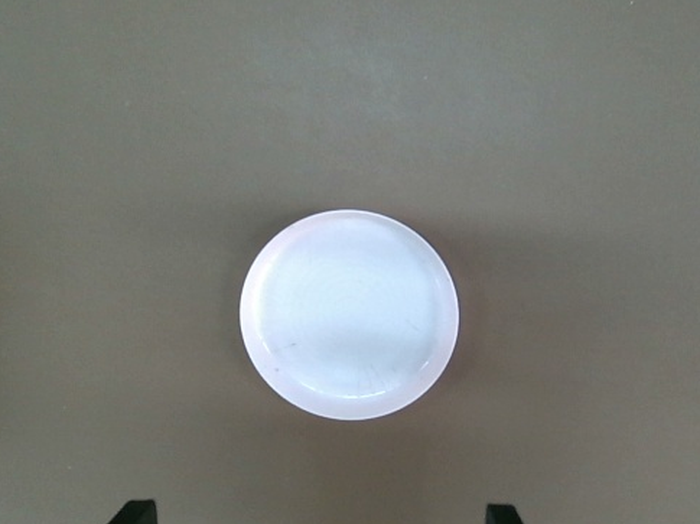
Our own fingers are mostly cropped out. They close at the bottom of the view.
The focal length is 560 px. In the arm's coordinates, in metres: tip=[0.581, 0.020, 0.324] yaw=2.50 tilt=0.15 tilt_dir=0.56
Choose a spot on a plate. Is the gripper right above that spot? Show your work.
Plate: pixel (348, 298)
Spot straight below the gripper: (366, 287)
Error right in the picture: about -0.016 m
Error up in the picture: about -0.010 m
Picture right, in the arm's axes = (cos(yaw), sin(yaw)) = (cos(2.50), sin(2.50)) = (-0.801, 0.598)
Picture up, in the arm's axes = (-sin(yaw), cos(yaw)) = (-0.598, -0.801)
Move = error right * picture right + error up * picture up = -0.016 * (-0.801, 0.598) + (-0.010) * (-0.598, -0.801) = (0.019, -0.002) m
Target = tip + move = (0.581, 0.020) + (0.019, -0.002) = (0.600, 0.018) m
Length of the move = sqrt(0.019^2 + (-0.002)^2) = 0.019 m
Lined up (within 0.02 m)? 0.019 < 0.02, so yes
